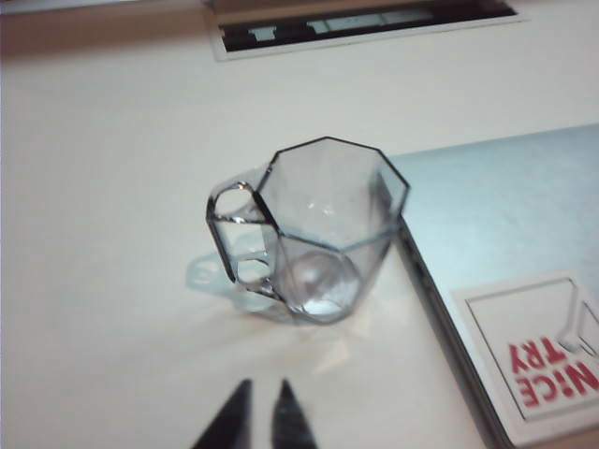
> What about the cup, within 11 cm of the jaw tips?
No
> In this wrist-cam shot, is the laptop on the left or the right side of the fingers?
Right
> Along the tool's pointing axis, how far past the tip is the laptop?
Around 20.7 cm
